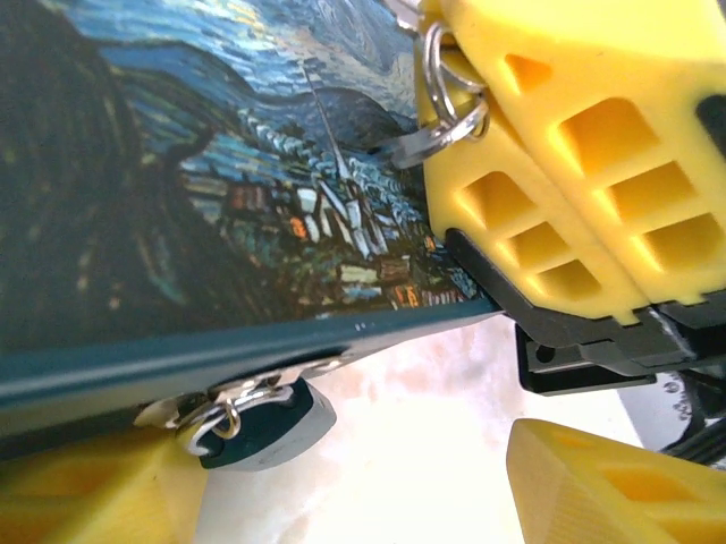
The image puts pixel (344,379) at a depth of 16 cm.
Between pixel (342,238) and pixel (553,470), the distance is 5 cm.
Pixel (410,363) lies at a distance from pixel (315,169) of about 15 cm.
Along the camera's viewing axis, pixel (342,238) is 7 cm out.
